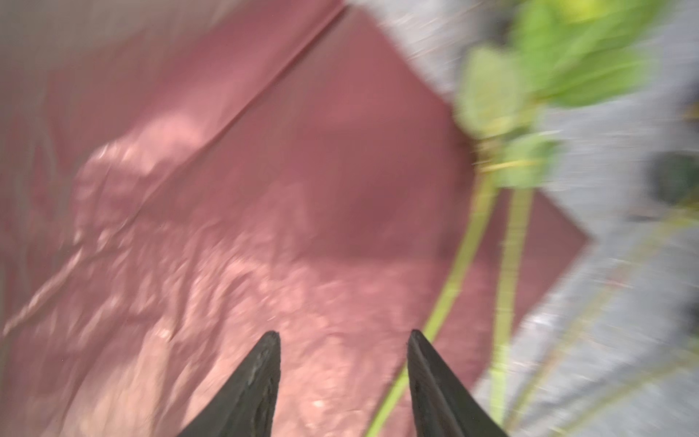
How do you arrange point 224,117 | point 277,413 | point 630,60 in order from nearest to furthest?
point 630,60, point 277,413, point 224,117

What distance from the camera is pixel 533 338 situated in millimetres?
179

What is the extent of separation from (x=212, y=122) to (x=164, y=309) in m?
0.14

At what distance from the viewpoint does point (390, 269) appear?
18.3 cm

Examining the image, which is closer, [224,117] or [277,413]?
[277,413]

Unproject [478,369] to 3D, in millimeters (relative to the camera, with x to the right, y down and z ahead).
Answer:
(97, 108, 176)

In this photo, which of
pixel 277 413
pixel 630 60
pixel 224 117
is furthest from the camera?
pixel 224 117

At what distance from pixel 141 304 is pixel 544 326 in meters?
0.30

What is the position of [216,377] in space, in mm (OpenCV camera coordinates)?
(-91, 113, 175)

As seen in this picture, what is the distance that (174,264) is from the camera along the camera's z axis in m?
0.18

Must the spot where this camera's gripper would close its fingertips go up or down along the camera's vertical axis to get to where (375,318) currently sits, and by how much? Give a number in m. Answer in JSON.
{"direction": "down", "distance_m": 0.025}

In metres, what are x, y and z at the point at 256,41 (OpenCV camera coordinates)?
(-0.070, -0.126, 0.197)

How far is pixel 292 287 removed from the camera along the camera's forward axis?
0.18 m

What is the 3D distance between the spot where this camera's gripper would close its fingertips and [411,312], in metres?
0.10

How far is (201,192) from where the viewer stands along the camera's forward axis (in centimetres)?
18.7

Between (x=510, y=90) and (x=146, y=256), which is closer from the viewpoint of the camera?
(x=510, y=90)

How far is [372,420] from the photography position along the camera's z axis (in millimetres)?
172

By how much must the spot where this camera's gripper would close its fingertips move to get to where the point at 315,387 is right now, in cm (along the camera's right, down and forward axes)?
(-1.9, 6.8, 8.0)

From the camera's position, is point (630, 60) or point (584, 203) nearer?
point (630, 60)

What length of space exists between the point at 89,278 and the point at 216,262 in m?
0.09

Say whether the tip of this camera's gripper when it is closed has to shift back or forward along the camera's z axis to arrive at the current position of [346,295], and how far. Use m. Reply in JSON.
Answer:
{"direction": "forward", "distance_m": 0.086}

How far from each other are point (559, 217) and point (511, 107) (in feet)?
0.31

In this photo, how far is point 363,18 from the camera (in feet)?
0.67

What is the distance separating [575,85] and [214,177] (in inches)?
9.85

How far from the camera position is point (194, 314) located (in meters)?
0.18

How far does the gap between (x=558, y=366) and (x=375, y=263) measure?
0.15 metres

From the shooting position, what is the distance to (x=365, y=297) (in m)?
0.18
